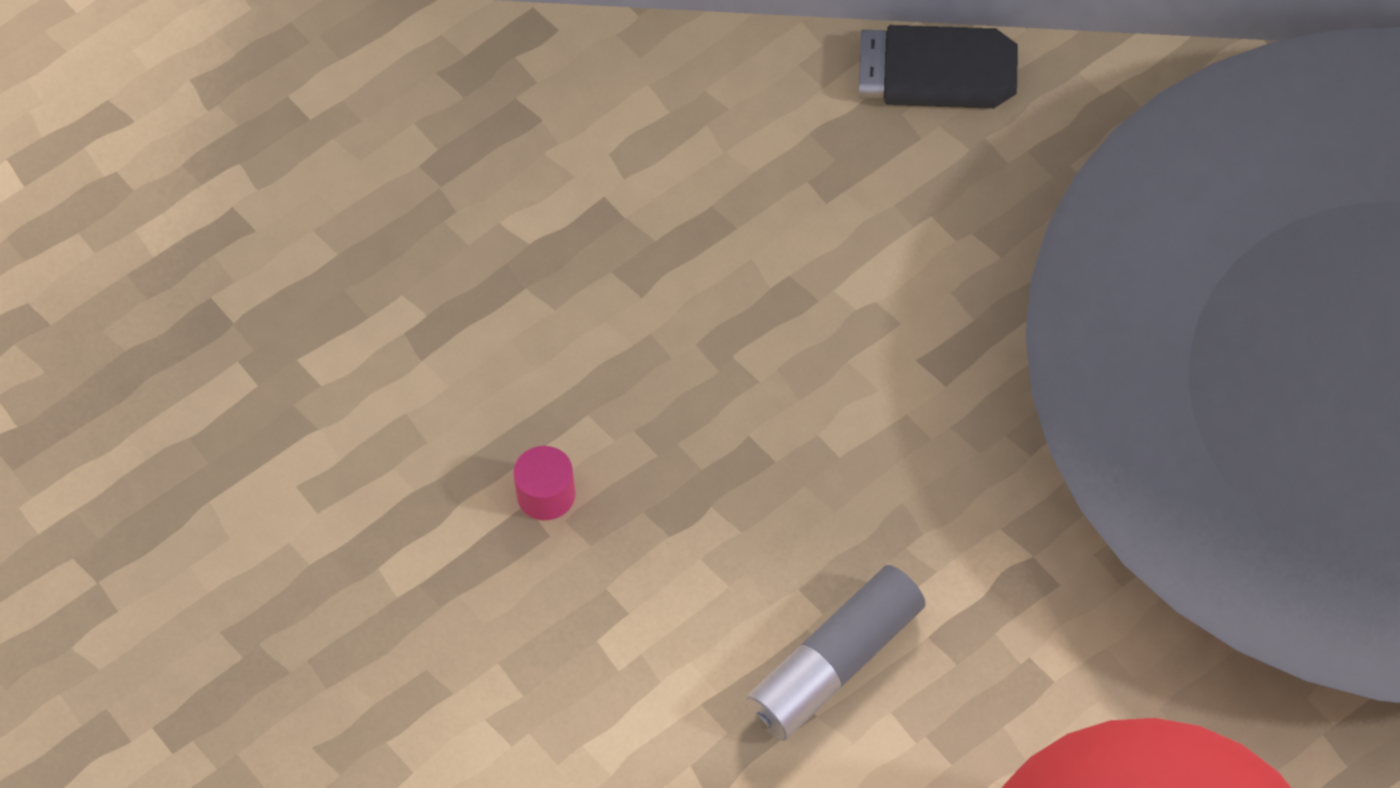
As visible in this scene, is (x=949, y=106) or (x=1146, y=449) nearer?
(x=1146, y=449)

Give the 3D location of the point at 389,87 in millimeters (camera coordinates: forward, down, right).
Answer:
(893, -84, -85)

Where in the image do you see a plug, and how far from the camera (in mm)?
[938,66], 882 mm

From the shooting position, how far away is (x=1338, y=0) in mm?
877

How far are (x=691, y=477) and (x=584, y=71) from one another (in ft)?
0.43

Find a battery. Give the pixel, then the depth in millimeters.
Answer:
[835,652], 787 millimeters

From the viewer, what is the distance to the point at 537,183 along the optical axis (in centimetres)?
87.6

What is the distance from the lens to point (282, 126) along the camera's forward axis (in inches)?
34.92

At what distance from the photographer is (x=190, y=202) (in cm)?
87.5

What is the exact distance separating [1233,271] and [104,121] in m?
0.31

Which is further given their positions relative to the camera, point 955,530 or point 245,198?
point 245,198

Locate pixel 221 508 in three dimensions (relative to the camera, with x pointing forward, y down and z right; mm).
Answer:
(827, 29, -122)

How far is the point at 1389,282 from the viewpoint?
33.41 inches

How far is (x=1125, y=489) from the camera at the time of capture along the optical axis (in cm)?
80.4

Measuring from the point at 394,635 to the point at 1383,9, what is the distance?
1.037ft

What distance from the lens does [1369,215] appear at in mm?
859

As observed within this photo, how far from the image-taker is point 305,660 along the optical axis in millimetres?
805

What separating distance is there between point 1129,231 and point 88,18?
0.30 metres
